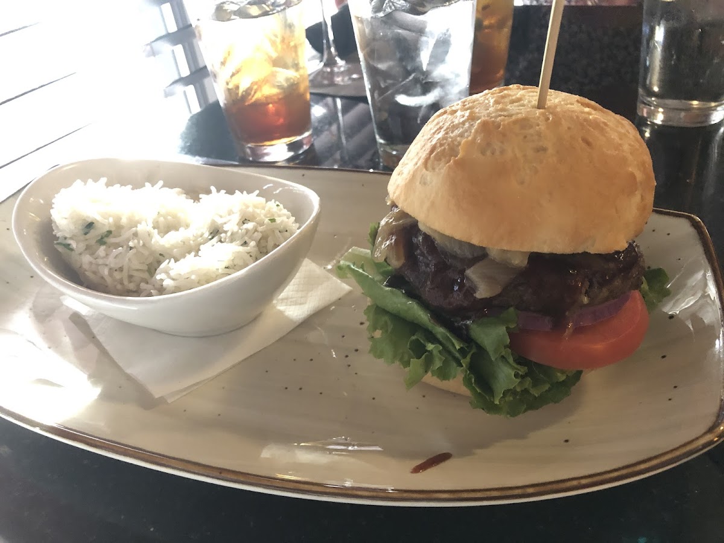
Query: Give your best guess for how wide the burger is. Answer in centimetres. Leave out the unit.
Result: 11.9
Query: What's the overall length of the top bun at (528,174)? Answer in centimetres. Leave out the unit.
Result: 10.0
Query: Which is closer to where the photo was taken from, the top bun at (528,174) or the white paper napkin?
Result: top bun
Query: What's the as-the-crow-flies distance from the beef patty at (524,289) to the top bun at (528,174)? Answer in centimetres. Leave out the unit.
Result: 4.8
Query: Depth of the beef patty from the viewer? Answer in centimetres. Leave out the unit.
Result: 33.1
